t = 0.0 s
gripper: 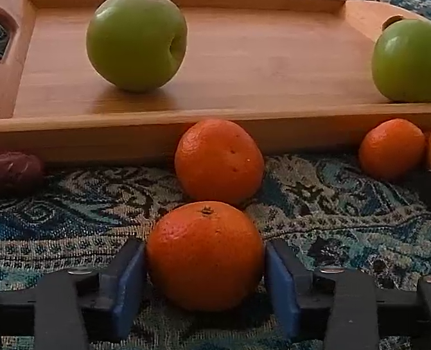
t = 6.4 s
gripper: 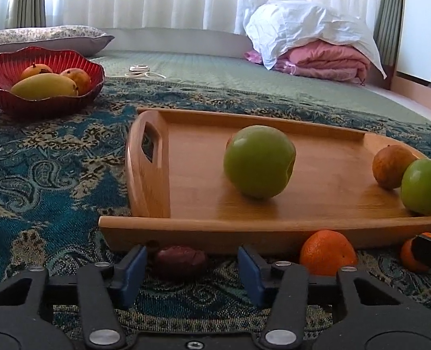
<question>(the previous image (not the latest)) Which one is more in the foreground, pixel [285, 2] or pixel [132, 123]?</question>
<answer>pixel [132, 123]</answer>
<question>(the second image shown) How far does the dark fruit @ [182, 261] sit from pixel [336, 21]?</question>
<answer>157.9 centimeters</answer>
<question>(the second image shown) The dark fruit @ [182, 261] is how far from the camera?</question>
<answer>16.2 centimeters</answer>
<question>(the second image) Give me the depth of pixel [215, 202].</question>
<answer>23.6 centimeters</answer>
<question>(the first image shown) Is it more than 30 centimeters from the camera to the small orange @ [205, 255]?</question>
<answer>no</answer>
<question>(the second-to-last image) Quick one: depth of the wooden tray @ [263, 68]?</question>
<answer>32.6 centimeters</answer>
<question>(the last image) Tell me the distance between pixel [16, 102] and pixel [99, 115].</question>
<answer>12.7 centimeters</answer>
